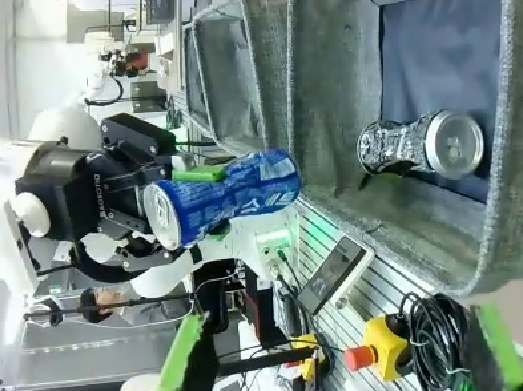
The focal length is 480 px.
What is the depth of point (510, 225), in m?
0.243
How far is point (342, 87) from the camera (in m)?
0.495
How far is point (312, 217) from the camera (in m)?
1.025
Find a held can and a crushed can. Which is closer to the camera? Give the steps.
Held can: pixel (225, 196), depth ~ 37.0 cm
Crushed can: pixel (426, 144), depth ~ 33.4 cm
Depths: 33.4 < 37.0
Closer: crushed can
